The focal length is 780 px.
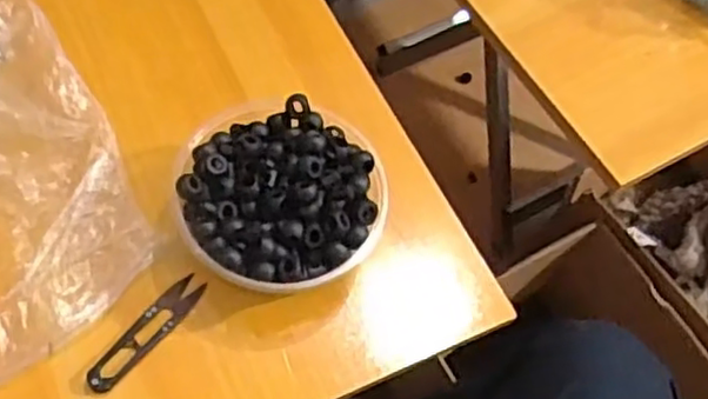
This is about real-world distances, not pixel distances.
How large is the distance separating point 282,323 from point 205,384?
69 mm

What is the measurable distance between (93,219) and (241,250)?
12.8 centimetres

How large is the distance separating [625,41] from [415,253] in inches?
11.48

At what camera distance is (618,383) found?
0.533m

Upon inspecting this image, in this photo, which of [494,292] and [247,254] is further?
[494,292]

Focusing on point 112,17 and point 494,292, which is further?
point 112,17

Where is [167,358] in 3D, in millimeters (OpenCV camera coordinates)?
(-127, 108, 510)

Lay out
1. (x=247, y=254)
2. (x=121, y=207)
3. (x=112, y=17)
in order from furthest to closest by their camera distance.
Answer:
1. (x=112, y=17)
2. (x=121, y=207)
3. (x=247, y=254)

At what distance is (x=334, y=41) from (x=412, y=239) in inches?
7.31

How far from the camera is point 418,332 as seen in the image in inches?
21.44

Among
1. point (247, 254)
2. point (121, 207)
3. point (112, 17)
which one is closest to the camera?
point (247, 254)

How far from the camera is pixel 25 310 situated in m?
0.509

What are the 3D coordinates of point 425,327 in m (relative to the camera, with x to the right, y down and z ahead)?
(0.048, 0.090, 0.547)

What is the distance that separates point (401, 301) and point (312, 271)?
0.083m

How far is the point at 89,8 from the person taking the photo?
644mm

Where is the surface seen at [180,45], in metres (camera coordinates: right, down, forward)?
(-0.144, -0.125, 0.639)

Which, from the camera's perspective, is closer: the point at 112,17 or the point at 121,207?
the point at 121,207

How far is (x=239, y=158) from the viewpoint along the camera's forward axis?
0.526 metres

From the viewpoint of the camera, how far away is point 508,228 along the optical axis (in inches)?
44.06

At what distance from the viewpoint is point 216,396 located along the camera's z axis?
502 millimetres

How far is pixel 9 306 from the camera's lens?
50.9cm

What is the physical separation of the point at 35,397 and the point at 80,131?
196mm

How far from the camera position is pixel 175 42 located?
640mm
